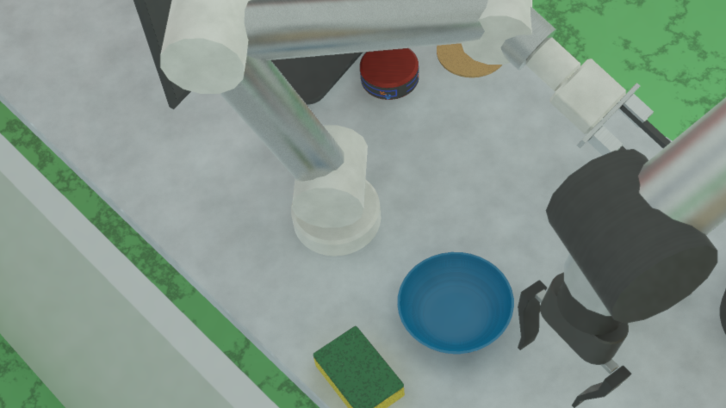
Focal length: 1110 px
The distance between the lens and the bowl seen at 456,302 is 1.40 m.
Looking through the camera, the spot at 267,194 is about 1.52 m away.
The sponge seen at 358,374 appears at a camera distance of 1.32 m.
The distance from the camera to the can seen at 389,73 is 1.58 m.
In this image, the depth of the spot at 175,207 is roughly 1.51 m.
Out of the spot at 688,46 and the spot at 338,370, closest to the camera is the spot at 338,370.
